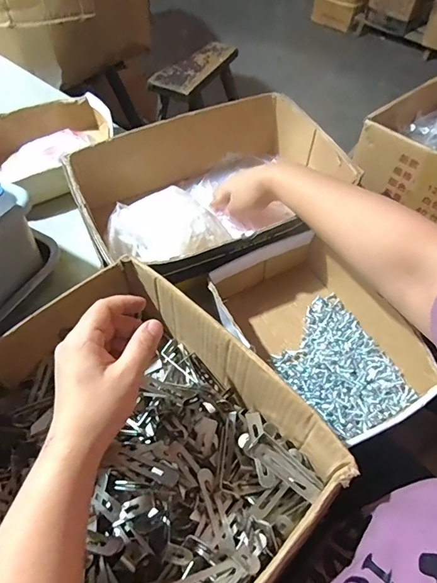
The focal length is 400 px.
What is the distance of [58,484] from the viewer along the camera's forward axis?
0.269m

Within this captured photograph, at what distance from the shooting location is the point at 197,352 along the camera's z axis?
1.495 feet

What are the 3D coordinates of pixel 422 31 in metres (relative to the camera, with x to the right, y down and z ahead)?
(1.174, -1.492, 2.317)

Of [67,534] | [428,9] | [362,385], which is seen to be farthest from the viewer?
[428,9]

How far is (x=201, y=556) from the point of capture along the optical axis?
0.322 metres

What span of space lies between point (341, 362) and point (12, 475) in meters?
0.360

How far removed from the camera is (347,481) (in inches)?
11.97

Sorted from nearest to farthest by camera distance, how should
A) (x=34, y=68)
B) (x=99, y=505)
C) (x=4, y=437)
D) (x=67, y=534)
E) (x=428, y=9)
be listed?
(x=67, y=534) < (x=99, y=505) < (x=4, y=437) < (x=34, y=68) < (x=428, y=9)

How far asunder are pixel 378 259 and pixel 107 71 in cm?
129.4

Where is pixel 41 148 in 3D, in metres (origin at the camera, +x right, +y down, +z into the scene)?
(-0.292, -0.236, 0.663)

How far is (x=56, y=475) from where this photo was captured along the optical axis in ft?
0.888

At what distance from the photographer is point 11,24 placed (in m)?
1.064

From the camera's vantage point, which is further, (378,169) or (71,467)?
(378,169)

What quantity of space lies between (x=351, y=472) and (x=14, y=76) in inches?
37.24

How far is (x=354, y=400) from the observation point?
44.9cm

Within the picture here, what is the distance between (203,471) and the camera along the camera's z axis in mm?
383

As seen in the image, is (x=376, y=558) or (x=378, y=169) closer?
(x=376, y=558)

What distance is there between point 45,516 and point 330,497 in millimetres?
199

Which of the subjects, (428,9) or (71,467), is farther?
(428,9)

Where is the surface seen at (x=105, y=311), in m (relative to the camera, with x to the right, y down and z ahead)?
(-0.092, 0.016, 0.329)

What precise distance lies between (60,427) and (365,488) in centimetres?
48.8

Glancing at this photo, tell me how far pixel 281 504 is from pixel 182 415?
135 mm

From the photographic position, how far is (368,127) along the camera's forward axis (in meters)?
0.580
